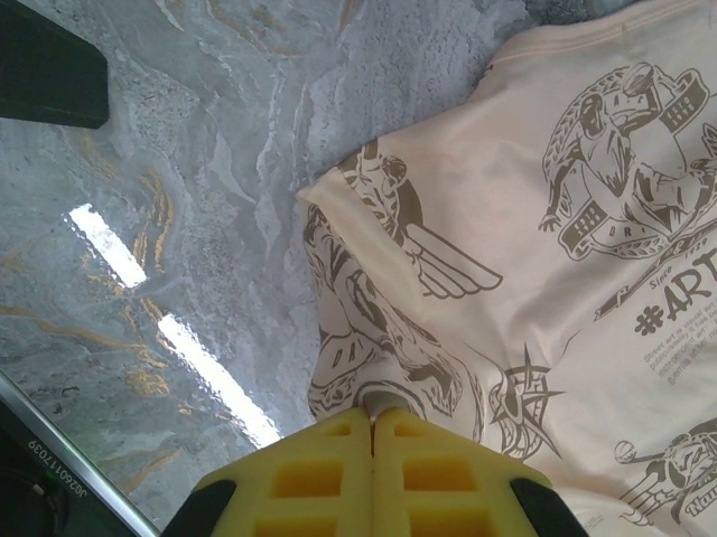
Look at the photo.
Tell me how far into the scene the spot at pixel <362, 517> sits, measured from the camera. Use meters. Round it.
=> 0.06 m.
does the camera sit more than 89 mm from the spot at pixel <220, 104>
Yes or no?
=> Yes.
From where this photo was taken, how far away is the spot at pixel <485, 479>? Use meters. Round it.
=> 0.06 m.
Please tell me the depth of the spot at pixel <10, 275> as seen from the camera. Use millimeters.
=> 214 mm.
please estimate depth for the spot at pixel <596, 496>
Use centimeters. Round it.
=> 30 cm.
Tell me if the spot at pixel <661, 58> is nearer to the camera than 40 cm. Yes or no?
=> Yes.
